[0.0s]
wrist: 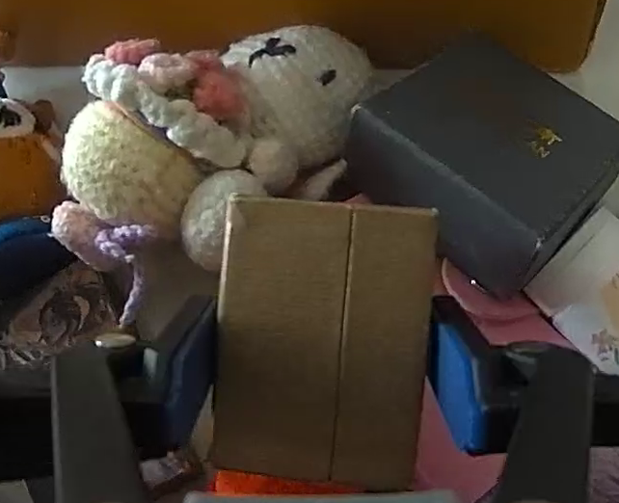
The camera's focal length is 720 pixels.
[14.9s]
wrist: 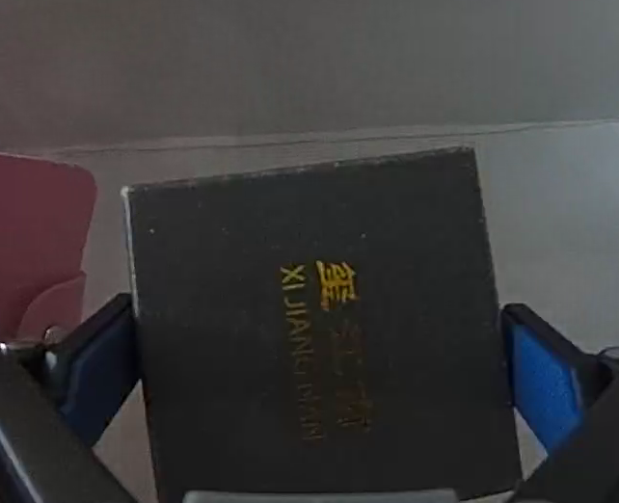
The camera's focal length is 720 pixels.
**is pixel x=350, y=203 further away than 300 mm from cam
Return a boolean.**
False

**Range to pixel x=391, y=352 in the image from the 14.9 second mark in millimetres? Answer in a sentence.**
The depth is 121 mm.

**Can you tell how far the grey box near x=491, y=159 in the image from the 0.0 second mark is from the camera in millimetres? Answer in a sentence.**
That's 207 mm.

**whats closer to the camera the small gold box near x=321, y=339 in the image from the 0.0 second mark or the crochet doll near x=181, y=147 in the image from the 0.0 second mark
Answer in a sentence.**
The small gold box is closest.

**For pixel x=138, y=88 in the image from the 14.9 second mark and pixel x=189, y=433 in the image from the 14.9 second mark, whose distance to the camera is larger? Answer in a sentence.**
I think pixel x=138, y=88 in the image from the 14.9 second mark.

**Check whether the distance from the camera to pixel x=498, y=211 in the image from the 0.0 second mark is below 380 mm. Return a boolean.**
True

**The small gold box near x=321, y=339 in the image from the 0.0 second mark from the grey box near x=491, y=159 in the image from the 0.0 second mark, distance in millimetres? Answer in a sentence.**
My estimate is 109 mm.

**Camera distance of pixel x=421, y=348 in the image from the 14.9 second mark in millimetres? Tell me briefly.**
About 121 mm.

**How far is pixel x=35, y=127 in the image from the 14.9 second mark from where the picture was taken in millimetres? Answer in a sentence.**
It's about 256 mm away.

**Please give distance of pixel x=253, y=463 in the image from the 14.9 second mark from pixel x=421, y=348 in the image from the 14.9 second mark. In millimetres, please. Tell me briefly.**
35 mm or so.

